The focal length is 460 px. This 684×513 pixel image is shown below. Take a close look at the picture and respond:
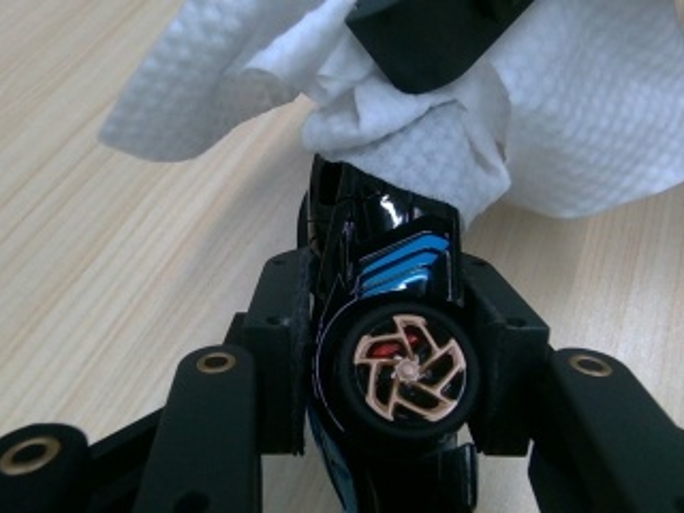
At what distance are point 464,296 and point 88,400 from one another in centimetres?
11.8

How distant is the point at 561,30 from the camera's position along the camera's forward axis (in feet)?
0.29

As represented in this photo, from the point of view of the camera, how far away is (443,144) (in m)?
0.09

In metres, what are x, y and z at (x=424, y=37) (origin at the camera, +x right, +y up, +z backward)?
(0.014, 0.037, -0.079)

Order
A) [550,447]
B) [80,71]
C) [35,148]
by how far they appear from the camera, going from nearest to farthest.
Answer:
[550,447] → [35,148] → [80,71]

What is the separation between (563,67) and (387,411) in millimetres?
72

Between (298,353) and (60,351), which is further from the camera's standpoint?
(60,351)

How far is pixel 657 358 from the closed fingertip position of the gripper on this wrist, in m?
0.09

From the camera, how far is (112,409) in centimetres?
13.6

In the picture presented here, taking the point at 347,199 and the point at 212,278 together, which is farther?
the point at 212,278

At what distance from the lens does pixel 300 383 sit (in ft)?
0.25

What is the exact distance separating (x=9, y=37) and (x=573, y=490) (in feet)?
1.04

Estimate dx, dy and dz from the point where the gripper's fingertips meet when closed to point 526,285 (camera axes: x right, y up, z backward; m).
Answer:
(0.049, -0.003, -0.032)

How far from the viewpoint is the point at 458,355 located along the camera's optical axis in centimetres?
7.3

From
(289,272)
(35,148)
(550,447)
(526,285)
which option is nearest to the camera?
(550,447)

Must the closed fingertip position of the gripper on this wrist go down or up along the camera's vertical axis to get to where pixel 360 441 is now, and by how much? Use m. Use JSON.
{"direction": "down", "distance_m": 0.023}

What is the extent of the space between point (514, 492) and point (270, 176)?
129mm

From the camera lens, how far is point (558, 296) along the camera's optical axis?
142 mm

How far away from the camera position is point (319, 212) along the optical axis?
95 millimetres

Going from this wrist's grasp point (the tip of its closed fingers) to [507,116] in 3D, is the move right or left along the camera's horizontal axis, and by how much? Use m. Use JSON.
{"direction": "right", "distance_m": 0.024}

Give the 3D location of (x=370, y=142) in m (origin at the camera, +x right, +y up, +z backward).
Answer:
(0.006, 0.023, -0.094)

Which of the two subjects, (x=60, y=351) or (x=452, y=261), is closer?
(x=452, y=261)

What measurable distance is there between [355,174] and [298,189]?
3.51 inches

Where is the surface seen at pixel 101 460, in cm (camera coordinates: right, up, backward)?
(-3.2, -2.8, -6.1)

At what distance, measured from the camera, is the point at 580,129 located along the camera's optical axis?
0.311 feet

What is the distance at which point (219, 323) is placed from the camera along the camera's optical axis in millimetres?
147

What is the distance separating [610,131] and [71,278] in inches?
6.62
